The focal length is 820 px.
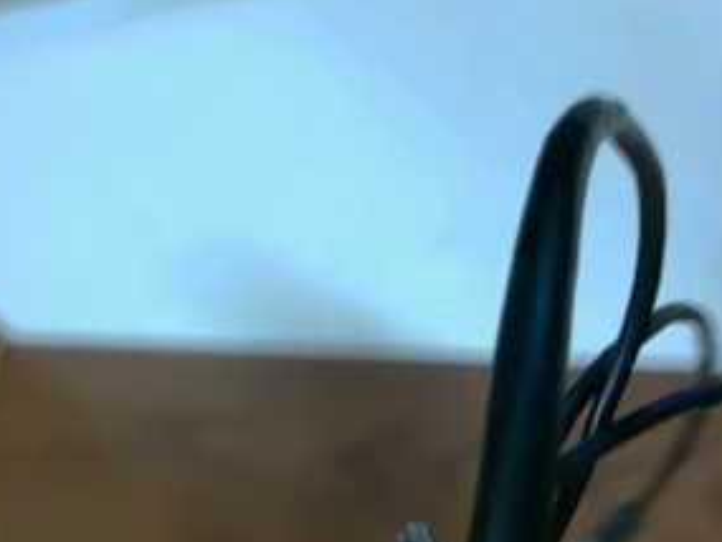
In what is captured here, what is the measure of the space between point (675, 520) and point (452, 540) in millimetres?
162

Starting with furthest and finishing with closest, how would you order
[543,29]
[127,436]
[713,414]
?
[127,436]
[713,414]
[543,29]

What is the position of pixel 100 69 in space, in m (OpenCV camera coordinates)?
(-0.169, -0.131, 0.571)

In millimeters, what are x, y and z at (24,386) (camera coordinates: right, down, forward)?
(-379, 133, 971)

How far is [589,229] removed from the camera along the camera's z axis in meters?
0.522

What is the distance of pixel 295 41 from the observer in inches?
19.39

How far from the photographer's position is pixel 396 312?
2.194 feet

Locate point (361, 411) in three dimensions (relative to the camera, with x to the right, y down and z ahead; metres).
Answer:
(0.002, 0.124, 0.720)

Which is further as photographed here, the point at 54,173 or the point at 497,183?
the point at 54,173

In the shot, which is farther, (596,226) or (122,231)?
(122,231)

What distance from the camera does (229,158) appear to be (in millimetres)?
595

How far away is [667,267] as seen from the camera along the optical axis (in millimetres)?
523

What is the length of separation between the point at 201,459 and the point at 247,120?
351mm

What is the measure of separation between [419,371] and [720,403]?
25.9 centimetres

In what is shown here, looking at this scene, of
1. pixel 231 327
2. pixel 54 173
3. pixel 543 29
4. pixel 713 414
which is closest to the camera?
pixel 543 29

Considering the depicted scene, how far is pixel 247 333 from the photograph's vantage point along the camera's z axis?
2.563ft

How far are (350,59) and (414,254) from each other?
0.167m

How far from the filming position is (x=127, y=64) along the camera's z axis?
0.559 meters

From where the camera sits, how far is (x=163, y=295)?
0.777 m

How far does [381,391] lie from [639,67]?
39.3 centimetres

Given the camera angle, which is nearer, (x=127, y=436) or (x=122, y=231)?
(x=122, y=231)

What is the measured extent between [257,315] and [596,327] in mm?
307

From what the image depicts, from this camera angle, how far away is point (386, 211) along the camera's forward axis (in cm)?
57.8
